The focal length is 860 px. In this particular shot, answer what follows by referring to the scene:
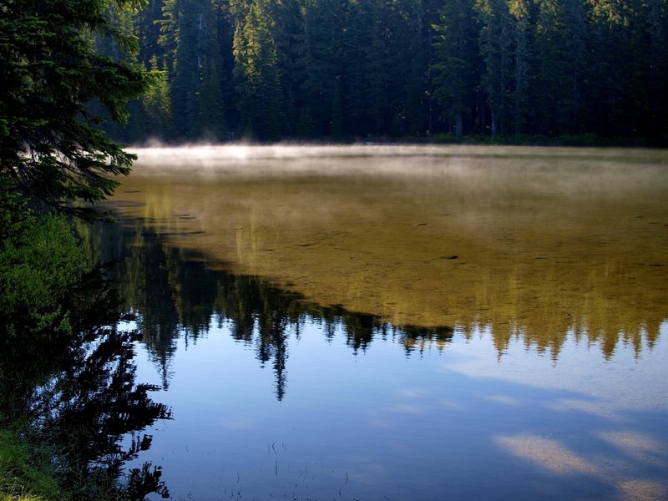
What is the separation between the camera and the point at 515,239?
64.8 feet

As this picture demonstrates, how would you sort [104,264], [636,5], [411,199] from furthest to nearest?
[636,5] → [411,199] → [104,264]

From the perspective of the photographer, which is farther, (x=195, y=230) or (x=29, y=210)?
(x=195, y=230)

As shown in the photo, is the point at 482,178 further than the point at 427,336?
Yes

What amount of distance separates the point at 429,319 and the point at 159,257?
7.55m

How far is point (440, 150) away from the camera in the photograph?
73812 millimetres

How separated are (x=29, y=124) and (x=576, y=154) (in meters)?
54.7

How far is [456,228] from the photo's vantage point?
21.7m

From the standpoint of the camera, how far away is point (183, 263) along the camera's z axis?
17156 millimetres

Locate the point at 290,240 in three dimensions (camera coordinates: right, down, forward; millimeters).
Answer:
(-989, -221, 19797)

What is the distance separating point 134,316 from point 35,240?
190 cm

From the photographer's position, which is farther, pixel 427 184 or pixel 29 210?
pixel 427 184

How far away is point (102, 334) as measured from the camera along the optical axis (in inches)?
446

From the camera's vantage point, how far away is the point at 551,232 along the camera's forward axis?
20812 millimetres

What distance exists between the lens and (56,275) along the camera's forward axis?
12.7m

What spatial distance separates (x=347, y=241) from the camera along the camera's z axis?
768 inches

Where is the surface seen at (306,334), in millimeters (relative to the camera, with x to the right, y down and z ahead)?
(-369, 1140, 11695)

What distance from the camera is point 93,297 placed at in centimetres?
1339

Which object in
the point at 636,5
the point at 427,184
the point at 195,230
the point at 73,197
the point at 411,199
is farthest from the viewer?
the point at 636,5

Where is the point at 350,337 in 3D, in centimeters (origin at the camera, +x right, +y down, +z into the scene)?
(22, 116, 1148)

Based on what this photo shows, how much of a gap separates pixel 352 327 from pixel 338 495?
17.8ft

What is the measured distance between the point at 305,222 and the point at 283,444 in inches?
621

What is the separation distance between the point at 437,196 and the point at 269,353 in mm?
20301
